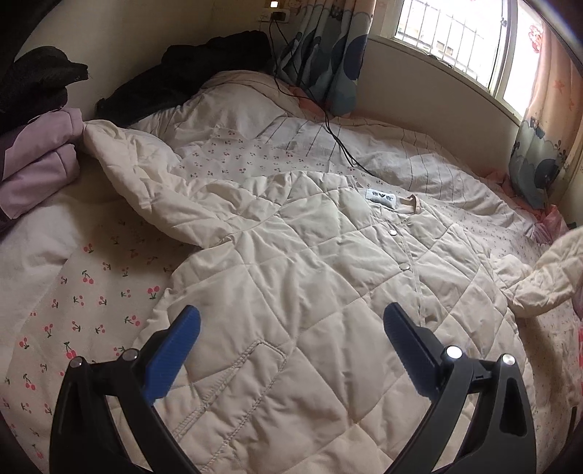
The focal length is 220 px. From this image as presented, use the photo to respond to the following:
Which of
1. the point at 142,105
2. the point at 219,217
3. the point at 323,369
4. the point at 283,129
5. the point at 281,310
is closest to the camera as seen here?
the point at 323,369

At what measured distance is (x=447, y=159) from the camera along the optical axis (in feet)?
2.120

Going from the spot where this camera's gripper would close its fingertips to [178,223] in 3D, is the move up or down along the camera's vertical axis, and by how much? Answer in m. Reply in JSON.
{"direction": "up", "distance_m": 0.059}

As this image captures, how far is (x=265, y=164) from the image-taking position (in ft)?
1.517

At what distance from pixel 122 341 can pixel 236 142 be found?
46.8cm

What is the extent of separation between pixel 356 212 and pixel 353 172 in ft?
0.660

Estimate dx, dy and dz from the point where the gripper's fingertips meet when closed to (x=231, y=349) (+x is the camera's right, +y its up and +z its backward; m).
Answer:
(-0.046, -0.046, -0.026)

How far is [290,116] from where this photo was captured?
60.6 cm

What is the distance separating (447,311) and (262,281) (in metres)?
0.232

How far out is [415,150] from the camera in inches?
24.35

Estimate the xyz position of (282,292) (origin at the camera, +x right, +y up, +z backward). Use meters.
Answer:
(-0.008, -0.044, -0.209)

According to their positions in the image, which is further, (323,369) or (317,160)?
(317,160)

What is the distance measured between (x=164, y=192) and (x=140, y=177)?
0.145ft

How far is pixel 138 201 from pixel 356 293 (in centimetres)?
25.9

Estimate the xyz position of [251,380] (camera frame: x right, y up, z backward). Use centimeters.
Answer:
(-3.0, -10.0, -14.2)

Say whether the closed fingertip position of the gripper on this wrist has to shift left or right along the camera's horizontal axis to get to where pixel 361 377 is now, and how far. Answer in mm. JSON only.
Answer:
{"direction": "right", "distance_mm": 58}

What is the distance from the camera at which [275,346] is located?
16.8 centimetres

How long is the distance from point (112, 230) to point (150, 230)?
0.057m

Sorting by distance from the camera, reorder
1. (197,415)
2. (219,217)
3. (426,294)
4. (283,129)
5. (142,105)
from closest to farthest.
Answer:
(197,415)
(426,294)
(219,217)
(142,105)
(283,129)

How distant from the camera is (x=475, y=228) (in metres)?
0.450

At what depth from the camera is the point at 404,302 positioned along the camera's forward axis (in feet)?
0.747

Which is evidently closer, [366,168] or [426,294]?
[426,294]

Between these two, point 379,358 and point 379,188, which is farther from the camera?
point 379,188

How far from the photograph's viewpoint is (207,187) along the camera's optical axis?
337 millimetres

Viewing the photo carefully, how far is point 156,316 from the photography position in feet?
0.571

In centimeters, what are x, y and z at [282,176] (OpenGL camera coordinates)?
(-1.5, 11.8, -37.0)

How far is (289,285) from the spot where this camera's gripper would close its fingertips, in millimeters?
86
